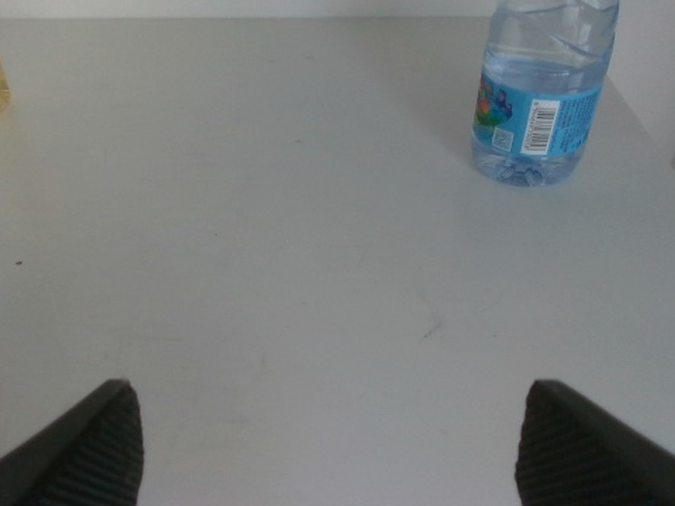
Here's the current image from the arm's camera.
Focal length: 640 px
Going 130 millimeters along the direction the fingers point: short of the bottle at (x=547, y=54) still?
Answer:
yep
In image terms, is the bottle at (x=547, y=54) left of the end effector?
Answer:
nope
